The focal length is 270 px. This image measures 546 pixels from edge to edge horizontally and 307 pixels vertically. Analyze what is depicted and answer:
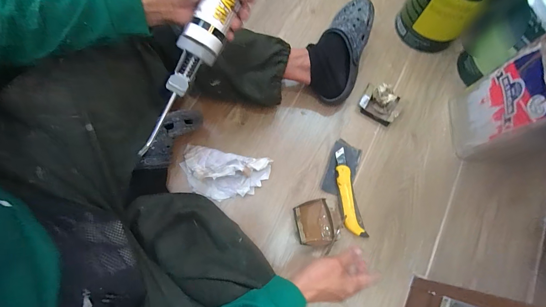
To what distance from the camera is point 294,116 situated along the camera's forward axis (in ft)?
2.079

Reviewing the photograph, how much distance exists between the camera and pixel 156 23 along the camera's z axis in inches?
14.46

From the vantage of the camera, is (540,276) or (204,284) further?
(540,276)

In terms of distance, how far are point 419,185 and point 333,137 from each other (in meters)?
0.213

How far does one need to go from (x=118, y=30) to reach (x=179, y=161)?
0.292 meters

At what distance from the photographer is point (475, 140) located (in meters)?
0.565

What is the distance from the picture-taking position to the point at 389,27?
2.352 ft

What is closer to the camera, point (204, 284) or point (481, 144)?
point (204, 284)

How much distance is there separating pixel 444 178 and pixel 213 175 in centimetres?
49.7

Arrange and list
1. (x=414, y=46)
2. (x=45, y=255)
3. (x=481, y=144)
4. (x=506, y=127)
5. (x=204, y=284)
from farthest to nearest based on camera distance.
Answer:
(x=414, y=46)
(x=481, y=144)
(x=506, y=127)
(x=204, y=284)
(x=45, y=255)

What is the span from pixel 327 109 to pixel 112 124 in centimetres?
44.0

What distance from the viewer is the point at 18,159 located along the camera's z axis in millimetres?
387

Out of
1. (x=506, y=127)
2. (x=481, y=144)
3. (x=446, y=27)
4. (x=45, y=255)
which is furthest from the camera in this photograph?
(x=446, y=27)

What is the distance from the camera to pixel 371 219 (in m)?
0.577

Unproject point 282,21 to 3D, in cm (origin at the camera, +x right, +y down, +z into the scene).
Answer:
(2.4, -33.4, 69.2)

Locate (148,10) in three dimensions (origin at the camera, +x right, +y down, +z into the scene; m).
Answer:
(-0.159, -0.182, 0.349)

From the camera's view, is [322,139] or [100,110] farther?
[322,139]

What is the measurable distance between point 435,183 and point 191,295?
1.759 ft

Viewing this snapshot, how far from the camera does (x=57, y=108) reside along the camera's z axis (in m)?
0.407

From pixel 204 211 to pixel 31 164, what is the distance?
26.7 cm

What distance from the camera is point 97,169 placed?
1.443 ft

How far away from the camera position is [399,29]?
699 millimetres

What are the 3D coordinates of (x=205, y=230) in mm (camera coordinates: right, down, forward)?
(-125, 142, 505)
